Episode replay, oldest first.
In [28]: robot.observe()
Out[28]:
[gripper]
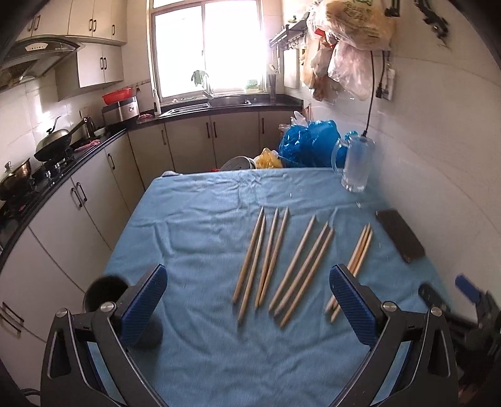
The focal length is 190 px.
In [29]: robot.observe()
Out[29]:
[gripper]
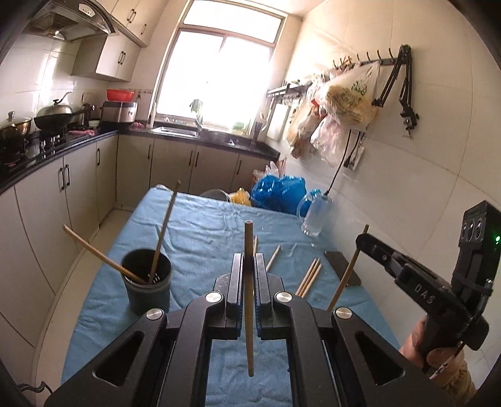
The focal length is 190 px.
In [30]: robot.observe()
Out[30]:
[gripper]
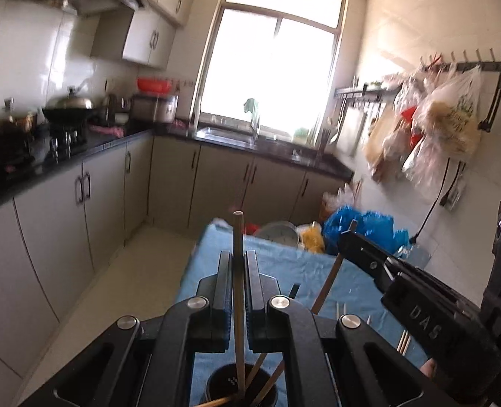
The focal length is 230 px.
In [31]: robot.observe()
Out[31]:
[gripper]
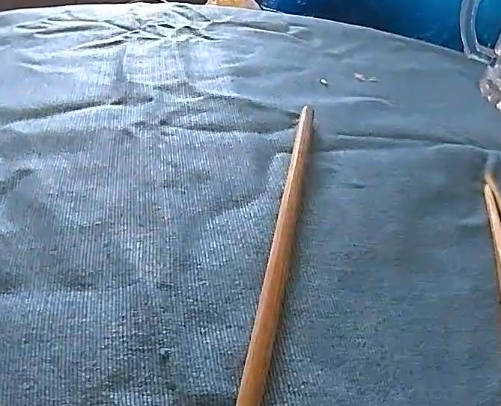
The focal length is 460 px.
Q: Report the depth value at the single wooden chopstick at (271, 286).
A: 15.9 centimetres.
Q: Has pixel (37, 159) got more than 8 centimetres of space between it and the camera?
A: Yes.
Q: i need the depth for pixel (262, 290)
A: 15.9 centimetres.
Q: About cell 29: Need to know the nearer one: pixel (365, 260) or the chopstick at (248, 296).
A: The chopstick at (248, 296).
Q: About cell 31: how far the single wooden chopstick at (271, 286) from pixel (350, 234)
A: 5.0 centimetres.
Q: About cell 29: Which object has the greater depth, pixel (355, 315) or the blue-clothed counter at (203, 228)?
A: The blue-clothed counter at (203, 228).
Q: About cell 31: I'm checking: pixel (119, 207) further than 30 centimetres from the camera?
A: No.
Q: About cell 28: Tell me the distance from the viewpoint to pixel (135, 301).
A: 7.1 centimetres.
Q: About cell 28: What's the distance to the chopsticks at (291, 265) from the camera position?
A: 31.3 centimetres.
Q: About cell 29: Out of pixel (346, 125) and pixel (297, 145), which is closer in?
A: Pixel (346, 125).
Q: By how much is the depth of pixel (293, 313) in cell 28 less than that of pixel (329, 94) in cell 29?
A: 38.8 centimetres.
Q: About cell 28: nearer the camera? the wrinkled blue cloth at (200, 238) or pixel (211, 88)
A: The wrinkled blue cloth at (200, 238).
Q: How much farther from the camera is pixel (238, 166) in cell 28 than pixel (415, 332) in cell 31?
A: 77.5 centimetres.
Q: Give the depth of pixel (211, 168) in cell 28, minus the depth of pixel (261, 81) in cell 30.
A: -26.9 centimetres.
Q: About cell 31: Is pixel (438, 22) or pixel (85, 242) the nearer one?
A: Pixel (85, 242).
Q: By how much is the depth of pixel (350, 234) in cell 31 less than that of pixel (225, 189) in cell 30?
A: 138.5 centimetres.
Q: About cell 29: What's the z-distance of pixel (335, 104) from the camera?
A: 64.4 centimetres.
